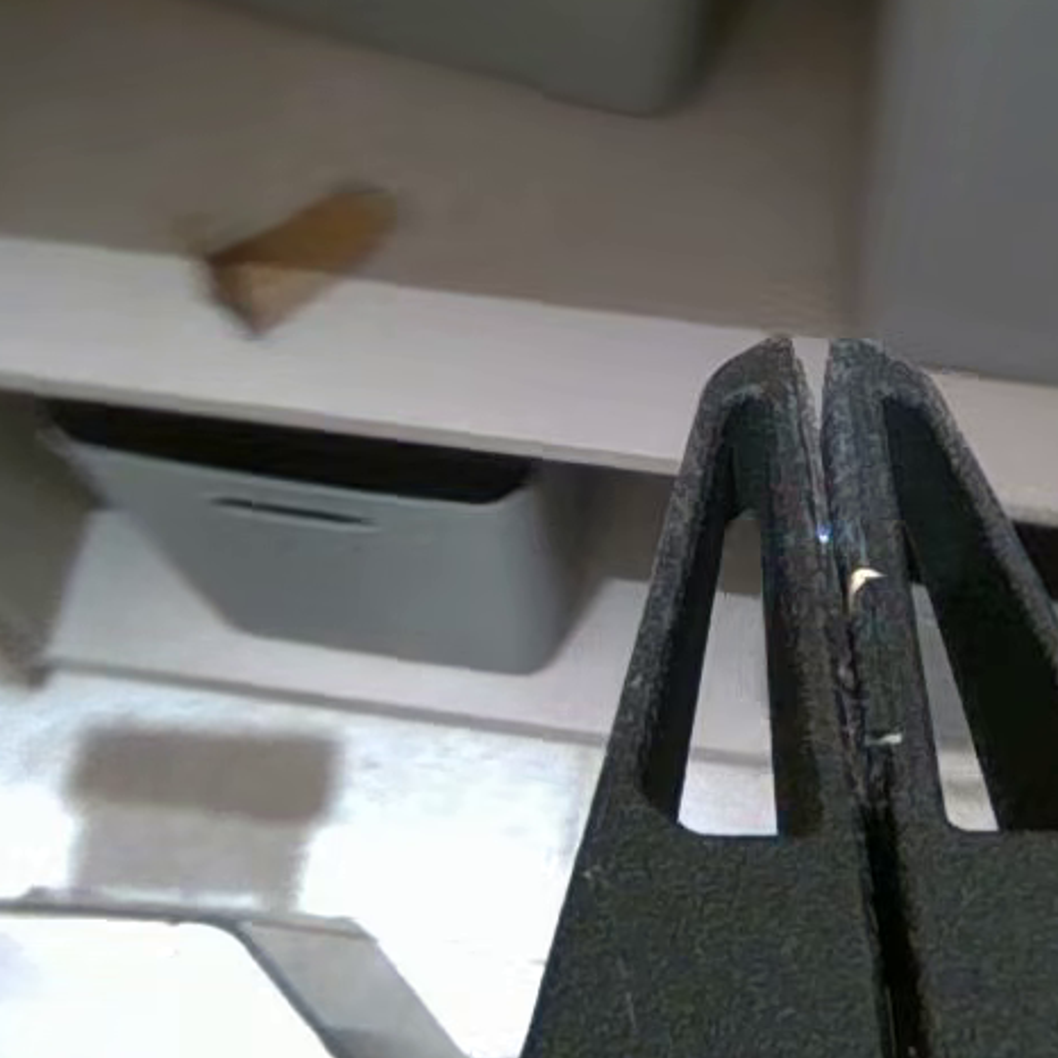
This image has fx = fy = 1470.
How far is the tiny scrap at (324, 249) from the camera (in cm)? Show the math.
True size ≈ 8.4 cm
Opposite edges: (215, 299), (396, 218)
Size in pixels = sqrt((396 - 215)^2 + (299 - 218)^2) = 198 px
Depth = focal length * true size / size in pixels = 1470 * 8.4 / 198 = 62.4 cm
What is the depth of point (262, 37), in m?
0.686
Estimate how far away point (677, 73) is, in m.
0.645
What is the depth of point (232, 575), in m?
0.856
